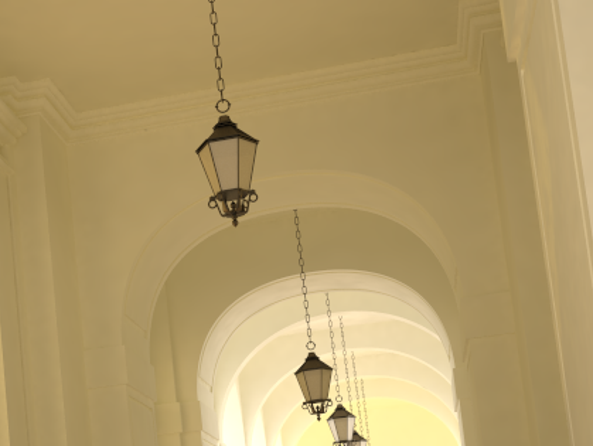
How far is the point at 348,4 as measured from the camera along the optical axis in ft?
40.2

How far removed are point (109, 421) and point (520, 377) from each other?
425cm

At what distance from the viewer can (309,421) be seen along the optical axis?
3401 cm

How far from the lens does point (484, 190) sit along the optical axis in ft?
43.5

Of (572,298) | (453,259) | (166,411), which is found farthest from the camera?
(166,411)

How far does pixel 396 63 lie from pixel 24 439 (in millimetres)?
5491

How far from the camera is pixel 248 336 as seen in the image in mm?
23062

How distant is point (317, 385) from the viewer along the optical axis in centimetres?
1564

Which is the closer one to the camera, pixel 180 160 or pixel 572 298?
pixel 572 298

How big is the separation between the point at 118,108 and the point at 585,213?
9.79 m

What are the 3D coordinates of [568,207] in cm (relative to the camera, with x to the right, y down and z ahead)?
(100, -4, 487)

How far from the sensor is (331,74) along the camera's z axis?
13583mm

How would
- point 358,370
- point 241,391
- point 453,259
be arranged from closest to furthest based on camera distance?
point 453,259
point 241,391
point 358,370

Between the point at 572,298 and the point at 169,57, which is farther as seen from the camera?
the point at 169,57

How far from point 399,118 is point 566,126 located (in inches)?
350

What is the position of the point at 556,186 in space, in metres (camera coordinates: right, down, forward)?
(1.01, -0.13, 5.12)

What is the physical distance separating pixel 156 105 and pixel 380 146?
2434mm

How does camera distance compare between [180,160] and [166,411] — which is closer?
[180,160]

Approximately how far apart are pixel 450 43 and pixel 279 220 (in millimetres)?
5296

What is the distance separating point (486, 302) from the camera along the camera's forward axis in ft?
42.3

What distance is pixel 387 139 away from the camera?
13.5 meters

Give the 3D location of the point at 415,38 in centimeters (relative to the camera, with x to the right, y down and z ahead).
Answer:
(116, -181, 1322)

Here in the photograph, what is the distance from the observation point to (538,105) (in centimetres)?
543
